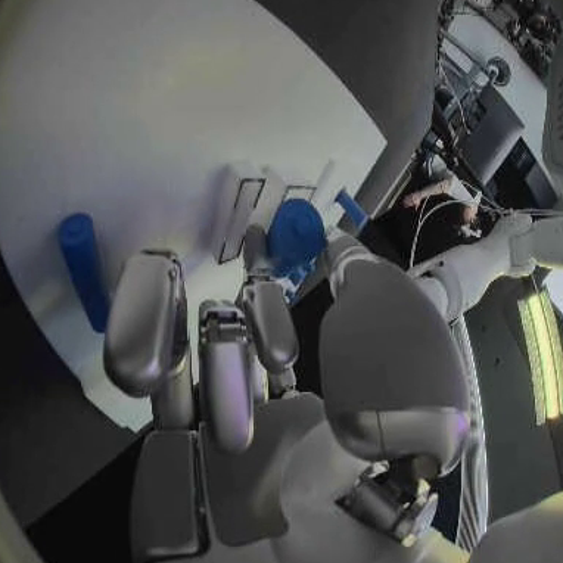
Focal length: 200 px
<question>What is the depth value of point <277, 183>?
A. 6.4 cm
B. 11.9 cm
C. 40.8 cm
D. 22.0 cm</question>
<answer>B</answer>
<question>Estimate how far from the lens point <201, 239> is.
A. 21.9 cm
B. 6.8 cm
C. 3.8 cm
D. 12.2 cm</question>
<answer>D</answer>
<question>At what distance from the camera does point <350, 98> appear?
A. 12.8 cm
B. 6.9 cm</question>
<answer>A</answer>
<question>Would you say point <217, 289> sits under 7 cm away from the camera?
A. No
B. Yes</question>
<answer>A</answer>
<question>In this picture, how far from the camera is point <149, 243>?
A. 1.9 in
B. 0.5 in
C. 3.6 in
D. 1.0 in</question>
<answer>C</answer>
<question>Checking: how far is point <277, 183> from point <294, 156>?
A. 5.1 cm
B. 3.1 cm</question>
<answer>B</answer>
